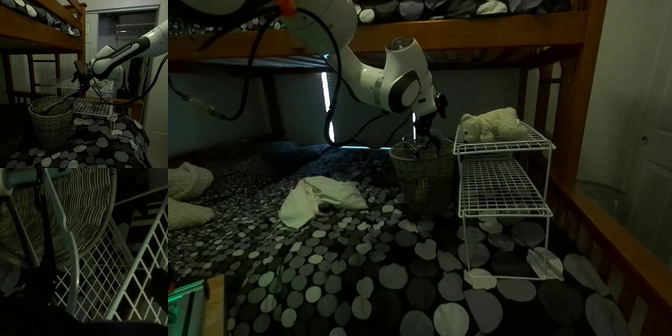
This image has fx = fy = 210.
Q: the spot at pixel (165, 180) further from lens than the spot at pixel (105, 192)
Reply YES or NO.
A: YES
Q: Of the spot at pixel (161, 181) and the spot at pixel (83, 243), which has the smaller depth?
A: the spot at pixel (83, 243)
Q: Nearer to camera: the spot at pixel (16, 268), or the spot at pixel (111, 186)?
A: the spot at pixel (111, 186)
